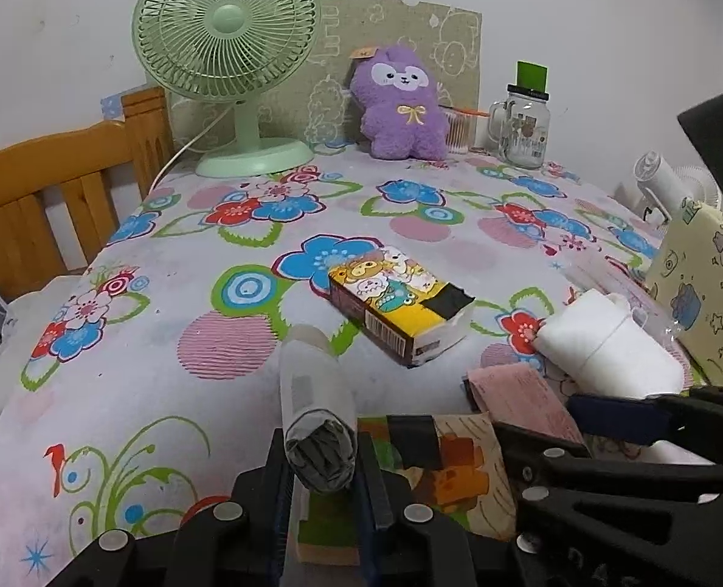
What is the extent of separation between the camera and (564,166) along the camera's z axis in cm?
74.5

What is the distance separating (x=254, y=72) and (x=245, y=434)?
40.2 centimetres

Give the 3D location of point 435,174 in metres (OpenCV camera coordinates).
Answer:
(0.101, -0.161, 0.481)

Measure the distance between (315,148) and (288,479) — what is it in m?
0.583

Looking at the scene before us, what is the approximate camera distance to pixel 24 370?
0.164m

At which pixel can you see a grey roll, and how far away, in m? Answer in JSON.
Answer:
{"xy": [317, 405], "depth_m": 0.098}

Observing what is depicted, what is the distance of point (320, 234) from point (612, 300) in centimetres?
22.9

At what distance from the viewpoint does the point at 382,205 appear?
1.219 ft

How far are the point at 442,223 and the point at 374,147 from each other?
25.3cm

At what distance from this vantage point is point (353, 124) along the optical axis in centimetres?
63.0

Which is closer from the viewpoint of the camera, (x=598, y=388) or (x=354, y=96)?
(x=598, y=388)

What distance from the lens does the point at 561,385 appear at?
0.589ft

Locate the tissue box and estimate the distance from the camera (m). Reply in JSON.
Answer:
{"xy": [397, 306], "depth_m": 0.190}

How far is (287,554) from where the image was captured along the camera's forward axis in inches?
4.15

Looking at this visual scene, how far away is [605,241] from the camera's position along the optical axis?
1.158ft

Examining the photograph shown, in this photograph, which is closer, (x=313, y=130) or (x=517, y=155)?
(x=517, y=155)

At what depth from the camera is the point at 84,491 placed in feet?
0.367

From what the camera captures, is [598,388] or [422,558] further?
[598,388]

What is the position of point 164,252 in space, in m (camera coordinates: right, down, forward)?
(-0.165, -0.039, 0.285)
